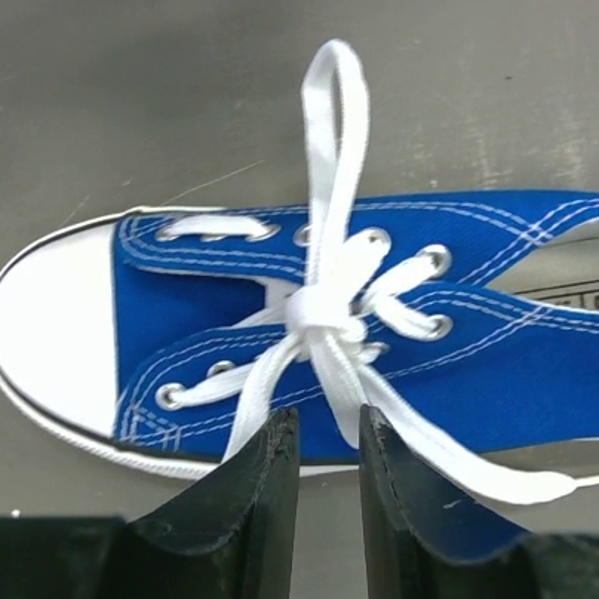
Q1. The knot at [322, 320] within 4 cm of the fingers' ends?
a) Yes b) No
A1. a

